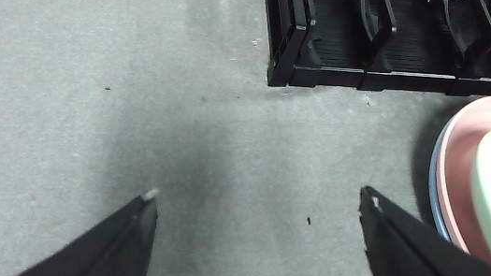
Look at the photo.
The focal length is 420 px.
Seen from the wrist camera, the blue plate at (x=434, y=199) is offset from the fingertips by 12.8 centimeters to the right.
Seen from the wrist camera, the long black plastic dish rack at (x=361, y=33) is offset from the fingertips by 9.1 centimeters to the right.
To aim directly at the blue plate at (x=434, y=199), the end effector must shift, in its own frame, down.
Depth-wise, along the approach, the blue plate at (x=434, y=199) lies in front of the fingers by 16.5 centimeters.
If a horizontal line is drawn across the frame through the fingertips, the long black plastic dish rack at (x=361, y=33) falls above it.
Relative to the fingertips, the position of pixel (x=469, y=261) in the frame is lower.
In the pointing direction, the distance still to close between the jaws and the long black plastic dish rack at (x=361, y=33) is 27.8 centimeters.
